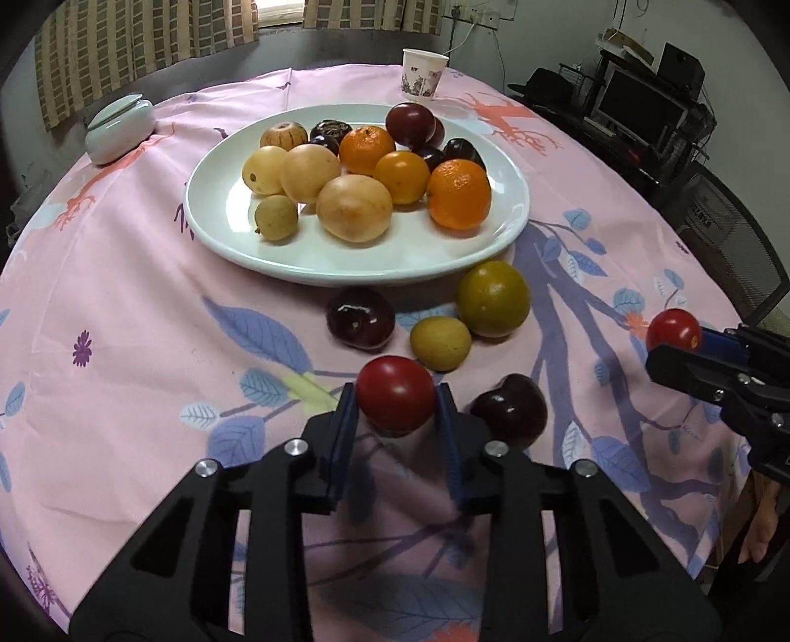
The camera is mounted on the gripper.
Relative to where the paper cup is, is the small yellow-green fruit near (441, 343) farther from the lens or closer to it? Closer.
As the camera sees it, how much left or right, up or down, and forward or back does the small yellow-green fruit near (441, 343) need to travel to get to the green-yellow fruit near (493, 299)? 25 mm right / 20 mm up / 3 mm forward.
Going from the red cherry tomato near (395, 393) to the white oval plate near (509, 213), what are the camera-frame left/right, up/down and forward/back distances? 78 mm right / 98 mm up / 83 mm forward.
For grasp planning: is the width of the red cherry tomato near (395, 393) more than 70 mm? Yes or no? No.
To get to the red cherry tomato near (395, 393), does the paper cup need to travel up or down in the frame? Down.
